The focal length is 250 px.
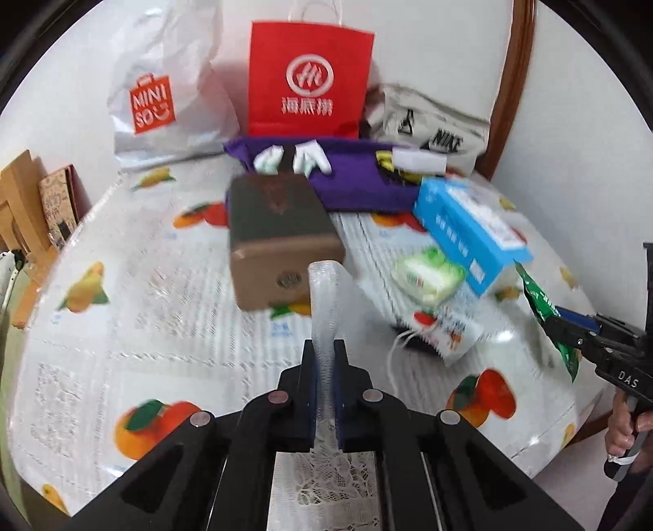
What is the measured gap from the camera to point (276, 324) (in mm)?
189

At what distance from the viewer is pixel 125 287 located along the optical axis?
184mm

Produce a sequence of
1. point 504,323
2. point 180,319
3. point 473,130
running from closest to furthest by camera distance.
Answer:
point 180,319
point 504,323
point 473,130

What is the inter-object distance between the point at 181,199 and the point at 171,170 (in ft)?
0.390

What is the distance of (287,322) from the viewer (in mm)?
191

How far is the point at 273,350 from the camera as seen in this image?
17.4cm

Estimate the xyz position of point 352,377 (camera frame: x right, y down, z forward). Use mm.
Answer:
(11, 34, 86)

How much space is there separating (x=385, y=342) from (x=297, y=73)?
459 millimetres

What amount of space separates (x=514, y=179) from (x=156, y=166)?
936mm

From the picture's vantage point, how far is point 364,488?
0.113 m

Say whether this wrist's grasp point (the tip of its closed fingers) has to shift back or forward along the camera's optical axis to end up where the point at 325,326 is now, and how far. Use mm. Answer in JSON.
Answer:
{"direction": "back", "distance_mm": 18}

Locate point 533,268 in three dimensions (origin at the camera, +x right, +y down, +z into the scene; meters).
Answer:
(0.344, -0.025, 0.301)

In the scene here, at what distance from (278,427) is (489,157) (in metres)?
0.909

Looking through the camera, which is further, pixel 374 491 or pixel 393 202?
pixel 393 202

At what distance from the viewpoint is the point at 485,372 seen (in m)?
0.179

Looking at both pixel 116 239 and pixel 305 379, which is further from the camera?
pixel 116 239

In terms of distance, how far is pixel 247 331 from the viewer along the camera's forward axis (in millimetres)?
180

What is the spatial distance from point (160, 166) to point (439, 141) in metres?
0.576

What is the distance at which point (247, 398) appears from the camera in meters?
0.146

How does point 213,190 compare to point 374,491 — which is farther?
point 213,190

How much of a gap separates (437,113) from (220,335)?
58.0 centimetres

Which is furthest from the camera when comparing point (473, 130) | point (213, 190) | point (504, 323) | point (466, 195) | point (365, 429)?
point (473, 130)

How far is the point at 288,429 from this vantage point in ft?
0.209

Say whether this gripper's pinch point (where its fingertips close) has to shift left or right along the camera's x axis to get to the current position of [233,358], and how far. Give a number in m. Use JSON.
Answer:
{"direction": "left", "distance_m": 0.062}

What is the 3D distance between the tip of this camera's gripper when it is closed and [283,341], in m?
0.057

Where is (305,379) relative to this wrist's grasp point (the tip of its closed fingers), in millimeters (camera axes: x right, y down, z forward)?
(-6, -1, -47)

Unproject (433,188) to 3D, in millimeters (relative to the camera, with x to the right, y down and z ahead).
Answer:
(136, -118, 271)
